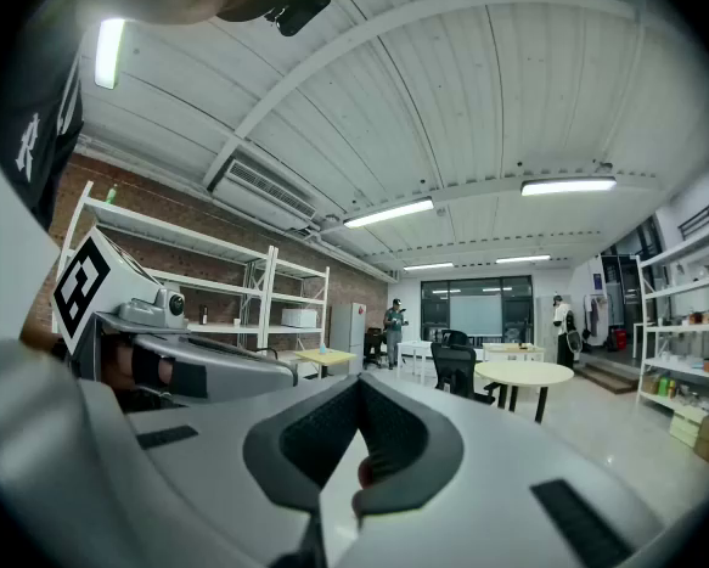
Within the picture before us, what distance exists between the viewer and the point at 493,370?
4.690 feet

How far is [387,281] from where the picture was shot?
6.468m

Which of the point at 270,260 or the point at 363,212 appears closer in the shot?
the point at 270,260

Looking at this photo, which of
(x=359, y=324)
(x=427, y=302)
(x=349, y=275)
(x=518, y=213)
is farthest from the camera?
(x=427, y=302)

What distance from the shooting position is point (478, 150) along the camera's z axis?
57.10 inches

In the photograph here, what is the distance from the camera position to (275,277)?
2.870m

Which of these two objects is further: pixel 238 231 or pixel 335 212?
pixel 335 212

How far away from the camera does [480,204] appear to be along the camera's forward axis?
92.14 inches

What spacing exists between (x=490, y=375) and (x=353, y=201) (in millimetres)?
2727

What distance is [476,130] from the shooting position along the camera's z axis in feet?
4.075

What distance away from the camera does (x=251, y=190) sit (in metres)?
1.967

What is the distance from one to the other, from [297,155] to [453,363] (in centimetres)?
267.1

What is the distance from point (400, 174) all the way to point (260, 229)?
2.204 metres

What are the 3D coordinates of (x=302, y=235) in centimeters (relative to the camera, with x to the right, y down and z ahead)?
(-95.1, -88.5, 324.3)

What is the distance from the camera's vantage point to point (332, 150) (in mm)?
1722

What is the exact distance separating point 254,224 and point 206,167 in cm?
107.4

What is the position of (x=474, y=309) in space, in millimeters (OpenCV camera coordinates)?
(3593, 756, 4888)

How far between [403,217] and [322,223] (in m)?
1.430

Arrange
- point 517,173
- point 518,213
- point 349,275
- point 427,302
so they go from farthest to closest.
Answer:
point 427,302, point 349,275, point 518,213, point 517,173

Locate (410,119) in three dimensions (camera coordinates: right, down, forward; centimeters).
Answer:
(49.0, -147.6, 129.8)

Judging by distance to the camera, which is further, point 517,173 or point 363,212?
point 363,212

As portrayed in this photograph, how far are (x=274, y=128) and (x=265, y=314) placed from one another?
1977 millimetres

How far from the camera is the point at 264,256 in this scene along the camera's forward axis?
204.6 cm
